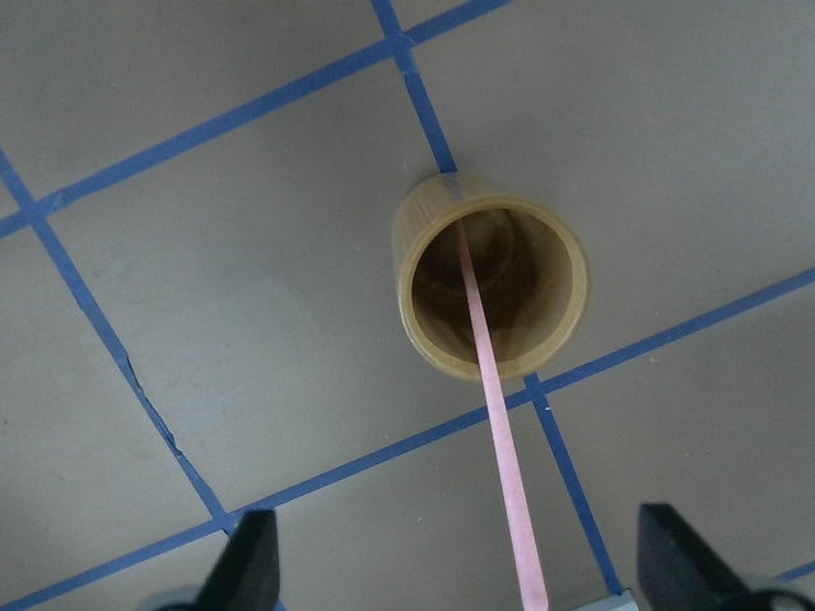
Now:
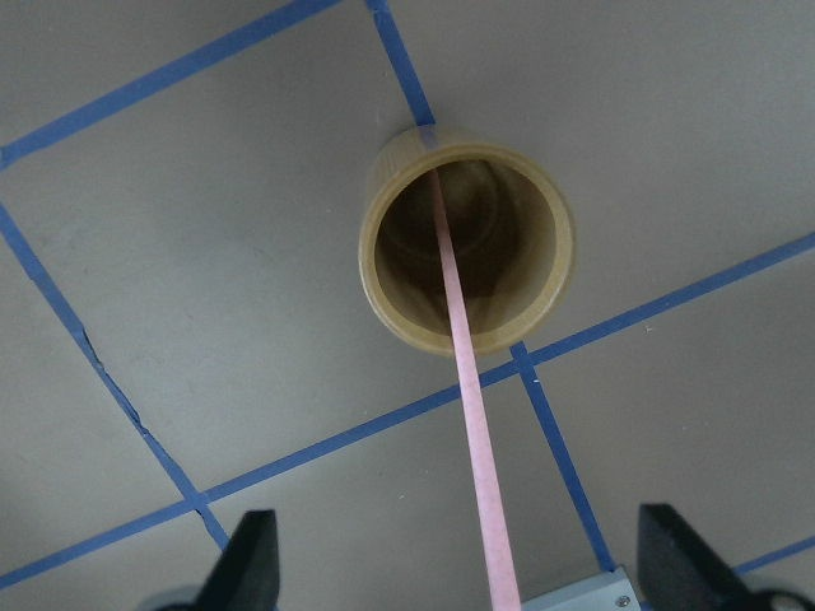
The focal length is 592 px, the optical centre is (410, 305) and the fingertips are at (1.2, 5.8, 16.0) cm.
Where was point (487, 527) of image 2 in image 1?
[516, 531]
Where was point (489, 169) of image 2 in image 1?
[508, 214]
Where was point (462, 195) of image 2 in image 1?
[482, 236]
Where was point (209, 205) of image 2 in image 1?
[249, 243]
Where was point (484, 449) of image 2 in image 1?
[511, 464]
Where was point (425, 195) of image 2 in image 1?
[450, 237]
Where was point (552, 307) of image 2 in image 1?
[569, 337]
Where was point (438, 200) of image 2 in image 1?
[463, 242]
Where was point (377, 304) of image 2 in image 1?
[413, 335]
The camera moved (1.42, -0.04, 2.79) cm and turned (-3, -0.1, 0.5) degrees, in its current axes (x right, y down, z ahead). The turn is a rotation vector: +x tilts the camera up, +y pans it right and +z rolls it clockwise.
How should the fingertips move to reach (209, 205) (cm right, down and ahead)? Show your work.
Same point in image 1: (249, 243)
Lens distortion: small
Corrected for the turn = (249, 243) rotated by (3, 0.1, -0.5) degrees = (248, 213)
Disparity in x = 248 - 209 = 39 px
Pixels from centre = 248 - 410 = -162 px
Depth = (focal length · move right - pixels from centre · move ahead) / disparity = (592 · 1.42 - (-162) · 2.79) / 39 = (840.64 - (-451.98)) / 39 = 1292.62 / 39 = 33.1 cm
Right of the camera = (x - centre x) · depth / focal length = (209 - 410) · 33.1 / 592 = -11.2 cm
Down from the camera = (y - centre y) · depth / focal length = (205 - 305) · 33.1 / 592 = -5.6 cm
From the fingertips = (right, down, depth) - fingertips = (-11.2, -5.6, 33.1) - (1.2, 5.8, 16.0) = (-12.4, -11.4, 17.1) cm
Between the fingers? no
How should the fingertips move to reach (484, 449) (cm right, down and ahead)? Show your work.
Same point in image 1: (511, 464)
Lens distortion: small
Corrected for the turn = (511, 464) rotated by (3, 0.1, -0.5) degrees = (512, 430)
Disparity in x = 512 - 484 = 28 px
Pixels from centre = 512 - 410 = 102 px
Depth = (focal length · move right - pixels from centre · move ahead) / disparity = (592 · 1.42 - 102 · 2.79) / 28 = (840.64 - 284.58) / 28 = 556.06 / 28 = 19.9 cm
Right of the camera = (x - centre x) · depth / focal length = (484 - 410) · 19.9 / 592 = 2.5 cm
Down from the camera = (y - centre y) · depth / focal length = (449 - 305) · 19.9 / 592 = 4.8 cm
From the fingertips = (right, down, depth) - fingertips = (2.5, 4.8, 19.9) - (1.2, 5.8, 16.0) = (1.3, -1.0, 3.9) cm
Between the fingers? no
